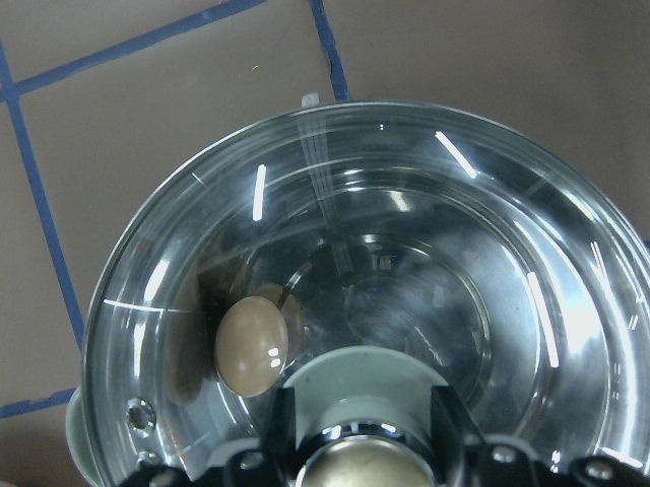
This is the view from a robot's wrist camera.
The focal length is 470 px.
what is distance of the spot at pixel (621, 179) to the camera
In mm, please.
302
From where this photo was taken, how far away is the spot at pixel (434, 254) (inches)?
11.0
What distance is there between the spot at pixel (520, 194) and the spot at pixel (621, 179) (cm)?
15.1
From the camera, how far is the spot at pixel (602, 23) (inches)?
11.7
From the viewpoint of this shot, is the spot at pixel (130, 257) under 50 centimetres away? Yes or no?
yes
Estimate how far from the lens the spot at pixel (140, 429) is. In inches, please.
8.5
